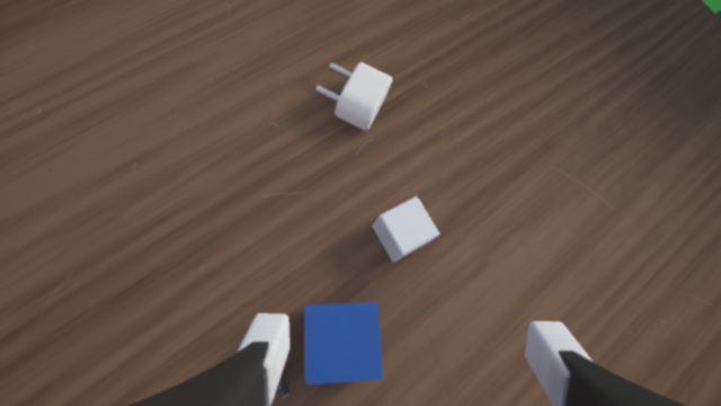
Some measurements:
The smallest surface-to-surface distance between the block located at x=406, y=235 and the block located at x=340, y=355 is 0.030 metres.
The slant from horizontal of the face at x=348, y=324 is 0 deg.
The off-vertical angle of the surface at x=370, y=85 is 90 deg.
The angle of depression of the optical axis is 70 deg.
